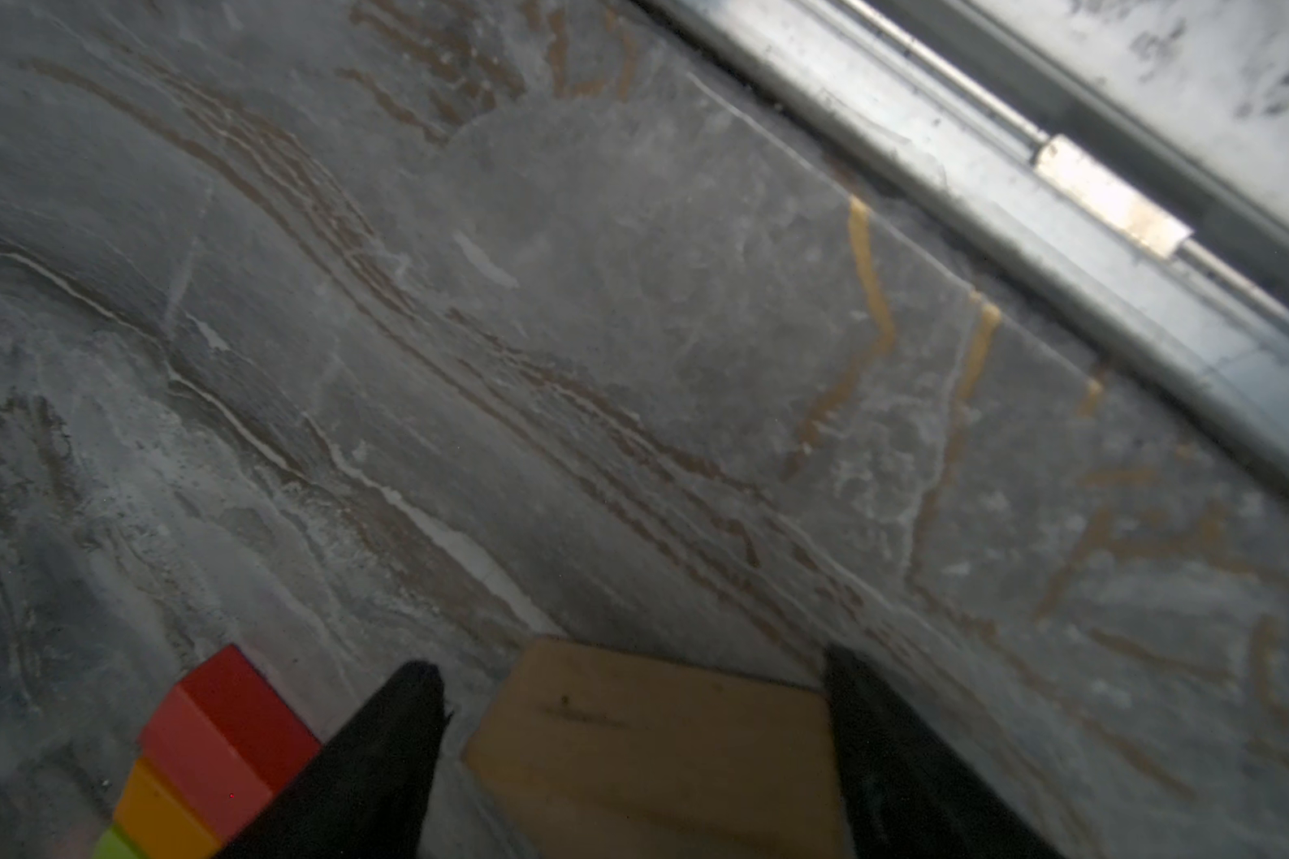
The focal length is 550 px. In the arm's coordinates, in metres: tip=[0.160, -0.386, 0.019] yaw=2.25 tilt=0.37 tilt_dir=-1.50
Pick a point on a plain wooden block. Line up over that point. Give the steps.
Plain wooden block: at (663, 813)
Where the gripper would land: (638, 693)
Gap right in the picture ≈ 0.009 m
Gap up in the picture ≈ -0.001 m
Picture right, in the arm's axes = (cos(yaw), sin(yaw)) = (cos(2.25), sin(2.25)) = (-0.628, 0.778)
Picture up, in the arm's axes = (-sin(yaw), cos(yaw)) = (-0.778, -0.628)
Move = gap right * picture right + gap up * picture up = 0.009 * (-0.628, 0.778) + (-0.001) * (-0.778, -0.628) = (-0.005, 0.008) m
Goal = tip + move = (0.160, -0.386) + (-0.005, 0.008) = (0.155, -0.378) m
Distance to move = sqrt((-0.005)^2 + 0.008^2) = 0.009 m
Lined up before moving (within 0.02 m)? 0.009 < 0.02, so yes
